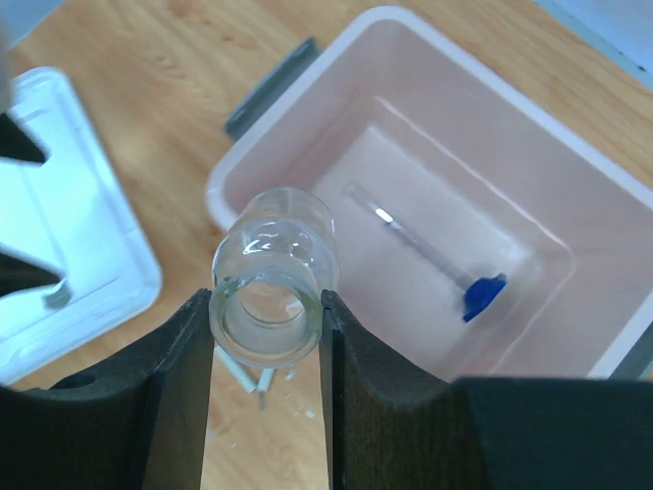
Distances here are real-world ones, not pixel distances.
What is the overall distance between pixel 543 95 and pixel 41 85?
54.8 cm

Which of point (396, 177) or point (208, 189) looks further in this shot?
point (396, 177)

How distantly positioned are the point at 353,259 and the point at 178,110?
0.814 ft

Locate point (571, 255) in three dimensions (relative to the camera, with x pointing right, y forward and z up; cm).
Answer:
(21.9, 41.4, -1.0)

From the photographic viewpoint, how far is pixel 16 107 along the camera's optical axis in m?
0.449

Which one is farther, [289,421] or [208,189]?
[289,421]

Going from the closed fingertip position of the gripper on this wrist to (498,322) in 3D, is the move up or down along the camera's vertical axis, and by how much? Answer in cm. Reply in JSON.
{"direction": "down", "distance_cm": 5.6}

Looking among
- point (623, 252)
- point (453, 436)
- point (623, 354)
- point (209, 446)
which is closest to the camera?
point (453, 436)

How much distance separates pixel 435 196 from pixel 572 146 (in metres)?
0.149

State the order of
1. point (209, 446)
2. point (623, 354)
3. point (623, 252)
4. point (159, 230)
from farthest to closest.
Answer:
point (159, 230), point (209, 446), point (623, 252), point (623, 354)

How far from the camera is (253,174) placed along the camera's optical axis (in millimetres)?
342

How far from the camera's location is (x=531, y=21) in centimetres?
50.2

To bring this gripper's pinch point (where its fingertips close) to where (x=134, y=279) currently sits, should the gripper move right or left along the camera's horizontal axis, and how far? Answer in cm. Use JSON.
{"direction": "left", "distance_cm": 17.4}

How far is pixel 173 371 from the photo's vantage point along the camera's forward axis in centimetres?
8.2

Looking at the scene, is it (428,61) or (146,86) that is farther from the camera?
(146,86)

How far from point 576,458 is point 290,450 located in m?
0.426

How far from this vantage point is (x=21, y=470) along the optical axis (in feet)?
0.132

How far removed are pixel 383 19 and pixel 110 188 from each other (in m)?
0.309

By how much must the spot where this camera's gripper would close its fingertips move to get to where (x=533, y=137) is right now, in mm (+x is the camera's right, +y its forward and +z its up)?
(176, 200, 101)

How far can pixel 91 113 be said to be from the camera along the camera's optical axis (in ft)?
1.501

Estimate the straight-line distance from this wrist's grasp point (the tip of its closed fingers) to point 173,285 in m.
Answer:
0.316

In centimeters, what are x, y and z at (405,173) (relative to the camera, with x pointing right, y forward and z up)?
(8.0, 46.2, 7.4)

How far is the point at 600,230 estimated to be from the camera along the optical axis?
371 millimetres

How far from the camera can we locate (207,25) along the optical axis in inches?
18.96

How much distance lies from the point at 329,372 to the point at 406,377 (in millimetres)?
33

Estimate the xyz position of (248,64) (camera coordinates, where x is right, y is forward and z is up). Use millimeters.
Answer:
(-87, 477, 199)

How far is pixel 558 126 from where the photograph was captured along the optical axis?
33.0cm
